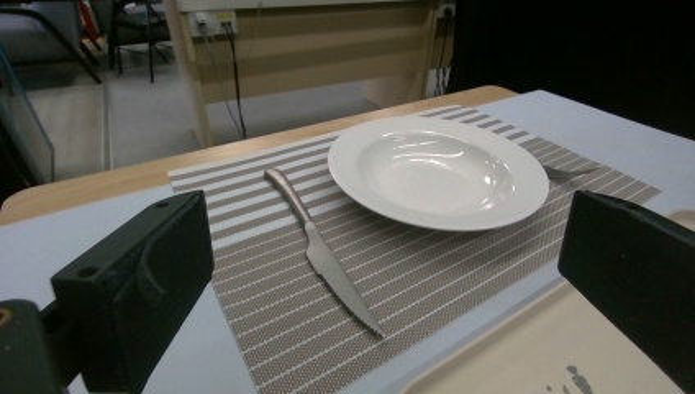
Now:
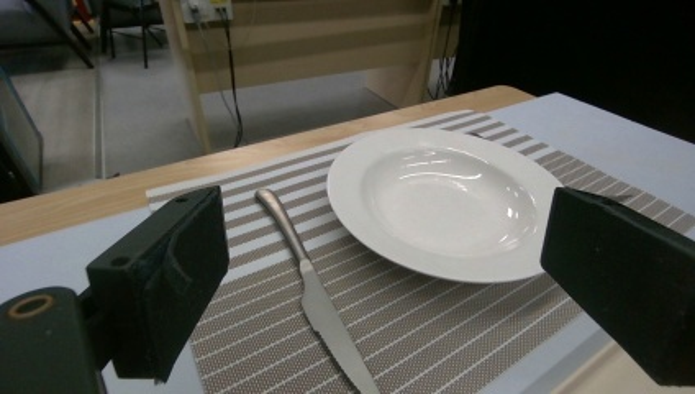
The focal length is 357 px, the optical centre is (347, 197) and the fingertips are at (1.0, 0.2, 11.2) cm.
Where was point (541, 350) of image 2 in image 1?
[514, 288]
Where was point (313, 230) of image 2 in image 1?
[317, 200]
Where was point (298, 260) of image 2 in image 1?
[303, 223]
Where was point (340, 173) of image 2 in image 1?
[340, 153]
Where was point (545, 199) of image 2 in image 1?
[519, 169]
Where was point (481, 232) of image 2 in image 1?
[463, 196]
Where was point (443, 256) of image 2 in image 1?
[431, 213]
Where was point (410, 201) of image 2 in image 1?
[403, 174]
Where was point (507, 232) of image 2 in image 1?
[486, 195]
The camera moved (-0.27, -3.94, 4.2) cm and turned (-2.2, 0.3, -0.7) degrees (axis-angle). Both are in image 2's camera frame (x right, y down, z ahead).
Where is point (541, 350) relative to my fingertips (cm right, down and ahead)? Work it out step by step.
In image 1: (514, 288)
Lens distortion: small
Corrected for the turn = (514, 288) rotated by (2.2, -0.3, 0.7) degrees = (509, 275)
Parallax in y = 275 - 350 = -75 px
Pixels from centre = 275 - 197 = 78 px
Depth = (focal length * move down - pixels from centre * move ahead) / parallax = (357 * (-3.94) - 78 * 4.2) / (-75) = (-1406.58 - 327.6) / (-75) = -1734.18 / (-75) = 23.1 cm
Right of the camera ≈ 12.7 cm
Down from the camera ≈ 10.1 cm
From the fingertips = (right, down, depth) - fingertips = (12.7, 10.1, 23.1) - (1.0, 0.2, 11.2) = (11.7, 9.9, 11.9) cm
If I closed now, would that point be between the fingertips? no
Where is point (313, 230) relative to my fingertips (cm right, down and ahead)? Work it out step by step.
In image 1: (317, 200)
Lens distortion: small
Corrected for the turn = (317, 200) rotated by (2.2, -0.3, 0.7) degrees = (315, 186)
Parallax in y = 186 - 230 = -44 px
Pixels from centre = 186 - 197 = -11 px
Depth = (focal length * move down - pixels from centre * move ahead) / parallax = (357 * (-3.94) - (-11) * 4.2) / (-44) = (-1406.58 - (-46.2)) / (-44) = -1360.38 / (-44) = 30.9 cm
Right of the camera = (x - centre x) * depth / focal length = (313 - 347) * 30.9 / 357 = -2.9 cm
Down from the camera = (y - centre y) * depth / focal length = (230 - 197) * 30.9 / 357 = 2.9 cm
From the fingertips = (right, down, depth) - fingertips = (-2.9, 2.9, 30.9) - (1.0, 0.2, 11.2) = (-3.9, 2.7, 19.7) cm
If I closed now, would that point be between the fingertips? no
